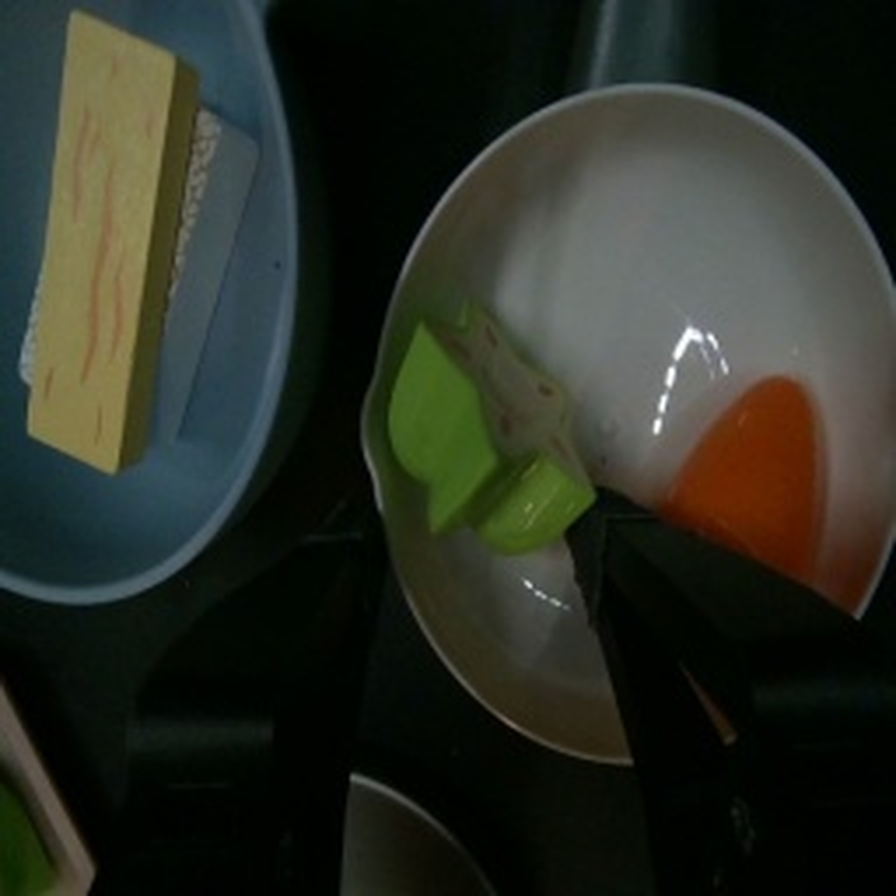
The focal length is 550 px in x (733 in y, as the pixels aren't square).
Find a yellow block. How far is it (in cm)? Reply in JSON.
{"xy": [127, 103], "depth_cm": 12.1}
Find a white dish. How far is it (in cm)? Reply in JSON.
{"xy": [659, 253], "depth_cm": 14.1}
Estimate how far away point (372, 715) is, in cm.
17.9
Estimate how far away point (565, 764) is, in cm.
17.0
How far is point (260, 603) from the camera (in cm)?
9.1
